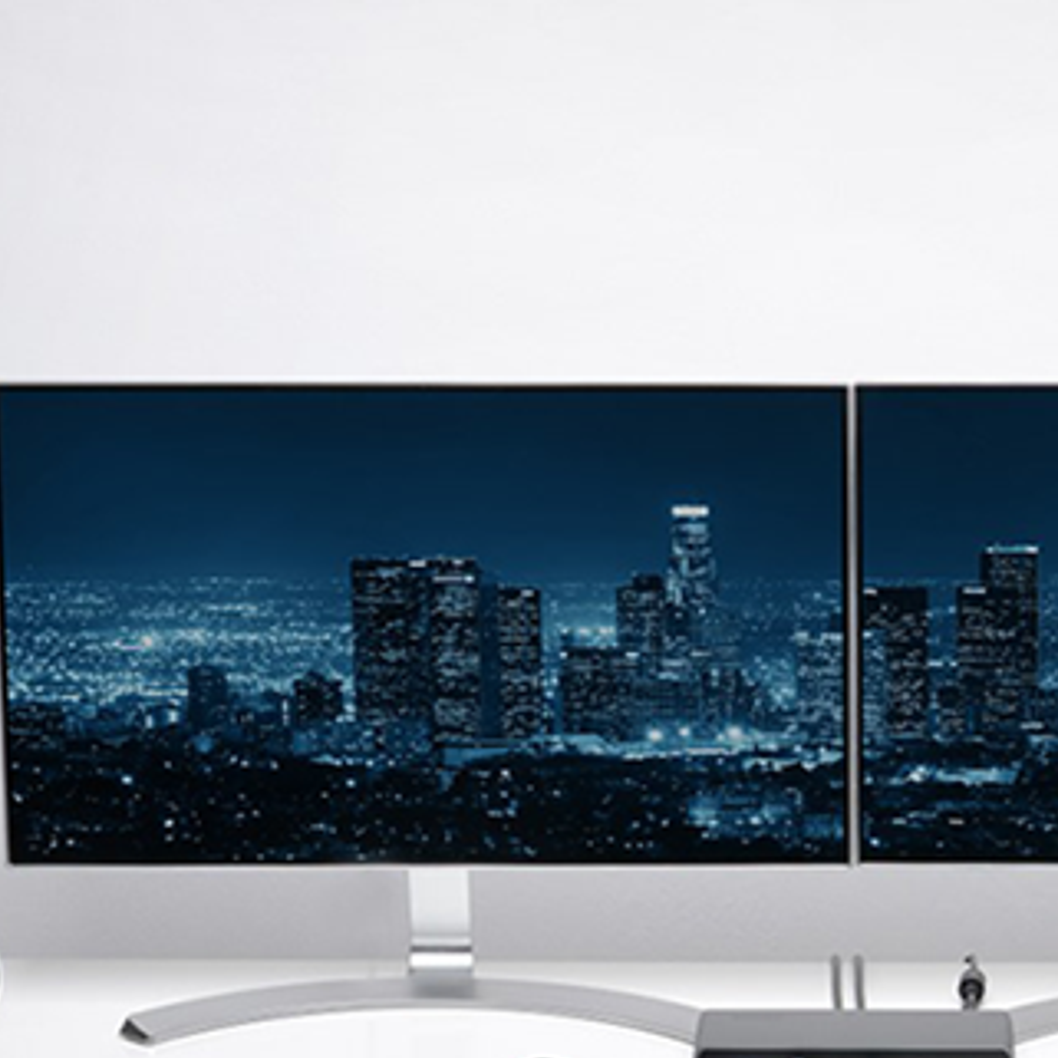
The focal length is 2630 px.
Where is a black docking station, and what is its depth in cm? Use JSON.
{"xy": [855, 1049], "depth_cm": 165.7}
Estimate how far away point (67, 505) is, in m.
1.757
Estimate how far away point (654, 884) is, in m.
2.048
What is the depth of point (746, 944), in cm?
204.8
